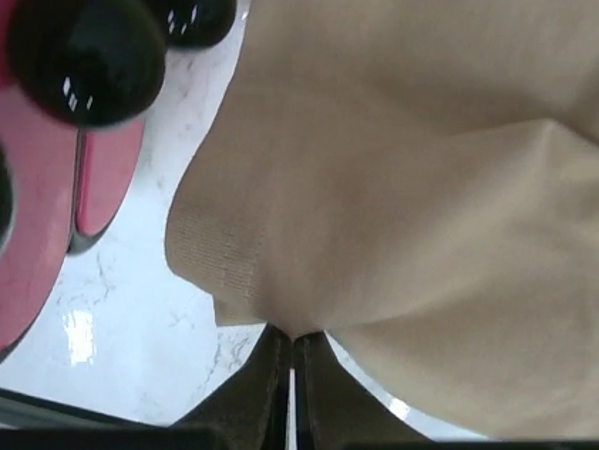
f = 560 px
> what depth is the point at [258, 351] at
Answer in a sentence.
The point at [258, 351] sits about 11.7 centimeters away.
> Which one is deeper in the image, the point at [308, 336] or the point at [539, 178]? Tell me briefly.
The point at [539, 178].
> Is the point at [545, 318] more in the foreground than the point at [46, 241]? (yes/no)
No.
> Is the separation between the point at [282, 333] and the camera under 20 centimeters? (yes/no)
Yes.
